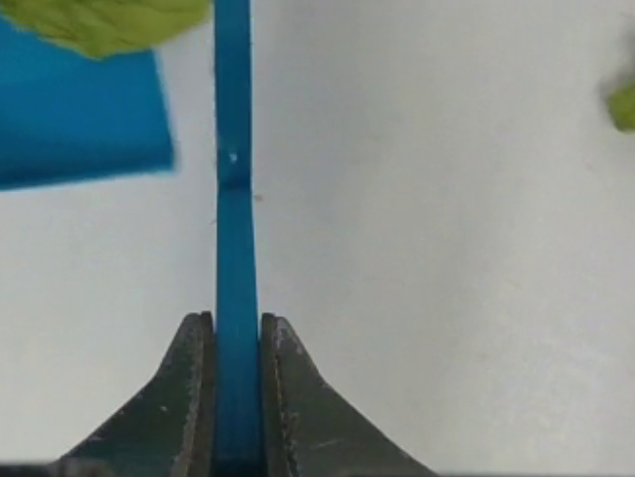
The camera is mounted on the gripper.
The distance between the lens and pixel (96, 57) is 13in.
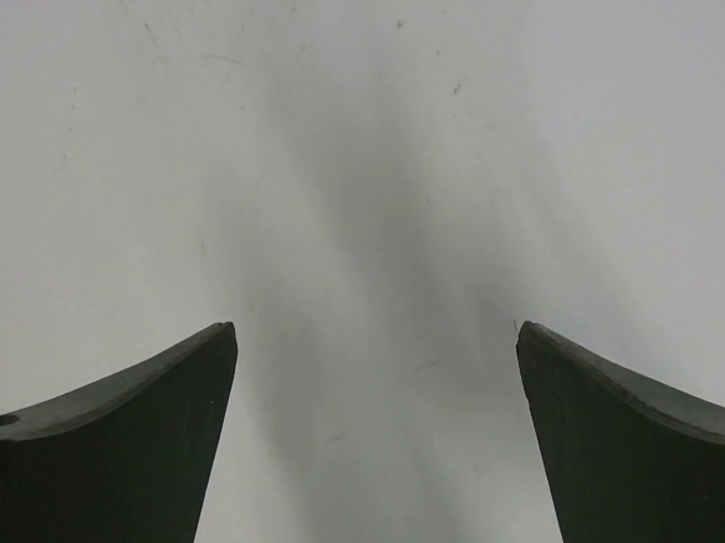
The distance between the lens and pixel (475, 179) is 9in.
